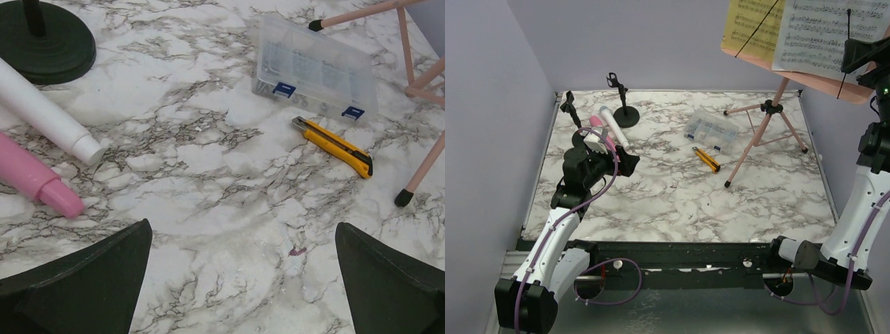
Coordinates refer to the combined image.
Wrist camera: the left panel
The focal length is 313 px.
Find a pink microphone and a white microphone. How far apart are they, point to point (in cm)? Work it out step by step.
Pink microphone: at (32, 175), depth ≈ 28.2 cm
White microphone: at (43, 111), depth ≈ 30.7 cm
Difference across the image ≈ 6.5 cm
Depth difference = 30.7 − 28.2 = 2.5 cm
Straight-line distance = √(difference across the image² + depth difference²) = √(6.5² + 2.5²) = 7.0 cm
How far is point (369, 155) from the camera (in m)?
0.504
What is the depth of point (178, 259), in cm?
32.9
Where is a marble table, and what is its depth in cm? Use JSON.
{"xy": [238, 194], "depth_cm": 38.7}
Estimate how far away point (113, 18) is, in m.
0.424
